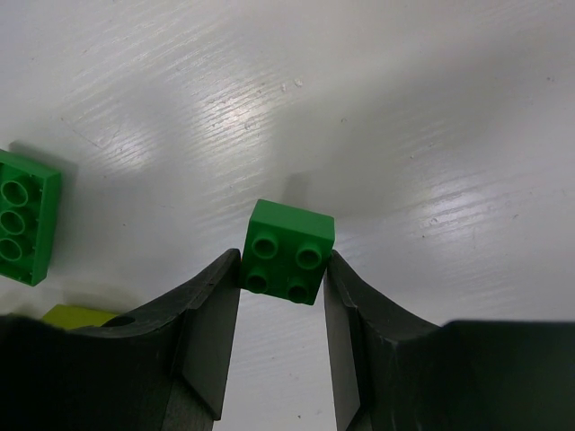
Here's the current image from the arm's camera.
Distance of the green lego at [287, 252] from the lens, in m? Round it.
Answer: 0.13 metres
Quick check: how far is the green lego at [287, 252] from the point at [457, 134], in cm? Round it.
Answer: 9 centimetres
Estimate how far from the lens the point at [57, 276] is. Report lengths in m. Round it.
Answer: 0.19 metres
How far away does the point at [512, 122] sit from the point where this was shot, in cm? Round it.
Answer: 15 centimetres
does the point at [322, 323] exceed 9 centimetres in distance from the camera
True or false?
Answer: True
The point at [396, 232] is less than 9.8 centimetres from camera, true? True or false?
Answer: False
